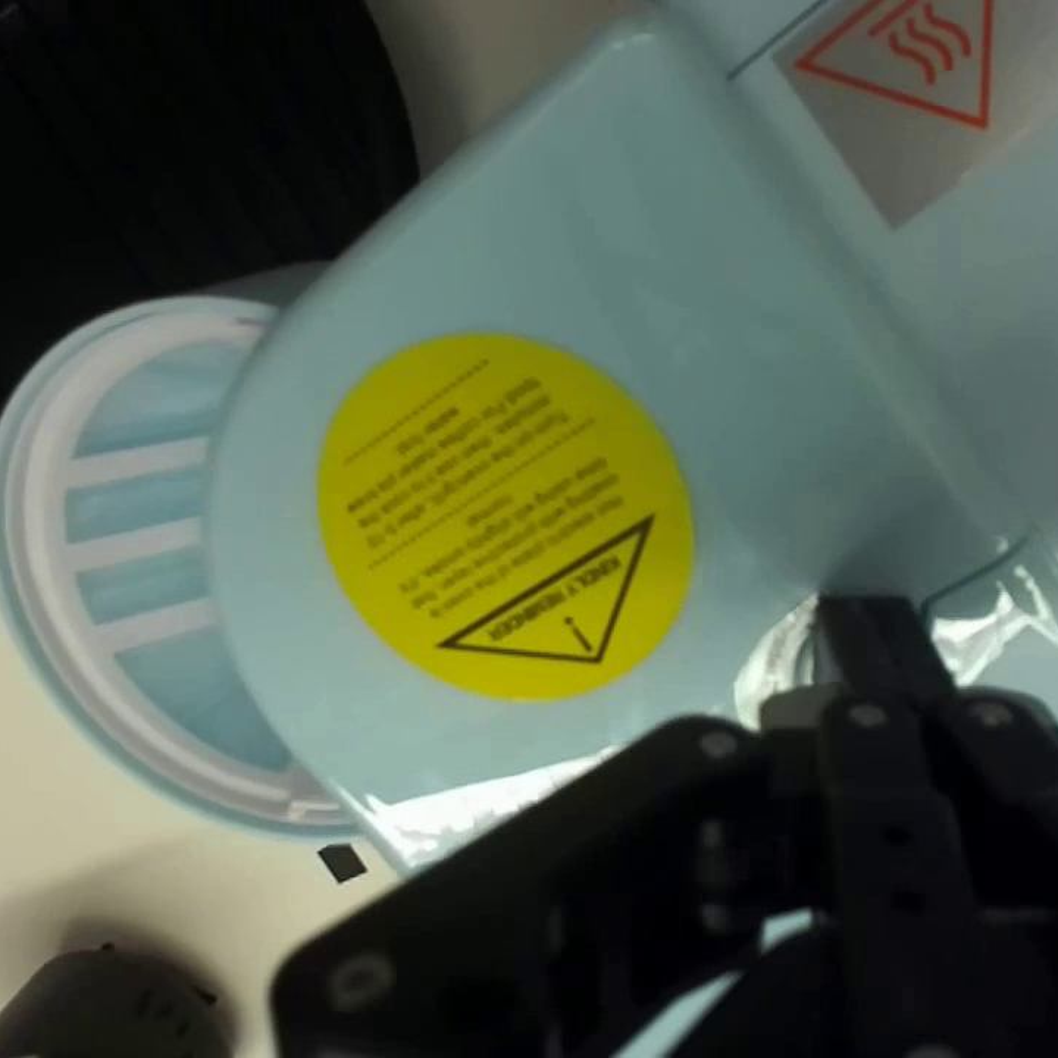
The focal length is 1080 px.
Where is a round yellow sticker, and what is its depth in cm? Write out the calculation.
Position in the image: (501, 494)
Edge pixels: (319, 516), (689, 516)
Size in pixels = 689 − 319 = 370 px
Actual size ≈ 6.4 cm
Depth = focal length × actual size / size in pixels = 1080 × 6.4 / 370 = 18.7 cm
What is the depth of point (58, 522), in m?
0.22
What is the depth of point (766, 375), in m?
0.16
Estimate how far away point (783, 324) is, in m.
0.16
